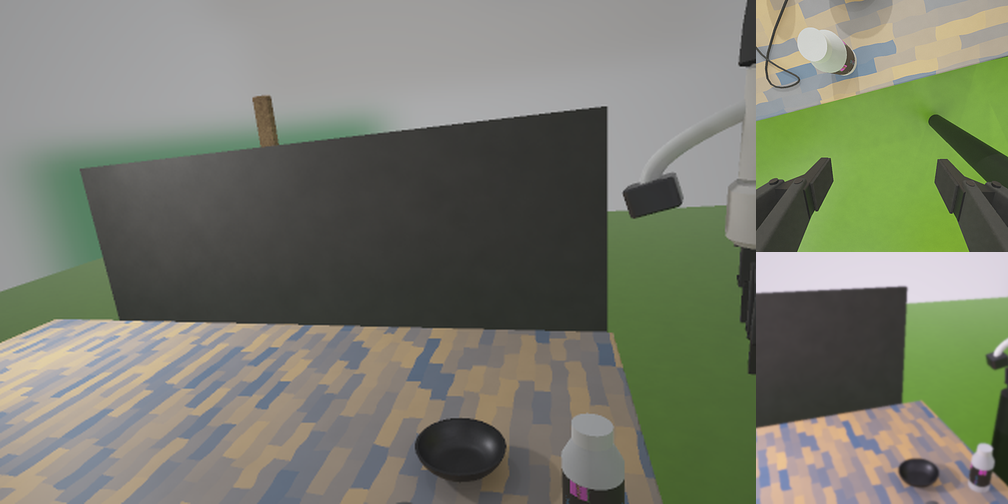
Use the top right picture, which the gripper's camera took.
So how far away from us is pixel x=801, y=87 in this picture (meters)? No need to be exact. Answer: about 0.25 meters
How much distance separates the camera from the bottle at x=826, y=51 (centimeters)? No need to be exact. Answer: about 14 centimeters
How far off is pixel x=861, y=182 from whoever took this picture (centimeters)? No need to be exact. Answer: about 108 centimeters
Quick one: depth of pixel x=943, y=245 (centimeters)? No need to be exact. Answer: about 123 centimeters
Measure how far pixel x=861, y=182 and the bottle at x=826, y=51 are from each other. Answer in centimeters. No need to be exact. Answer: about 108 centimeters
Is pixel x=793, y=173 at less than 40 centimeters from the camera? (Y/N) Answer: N
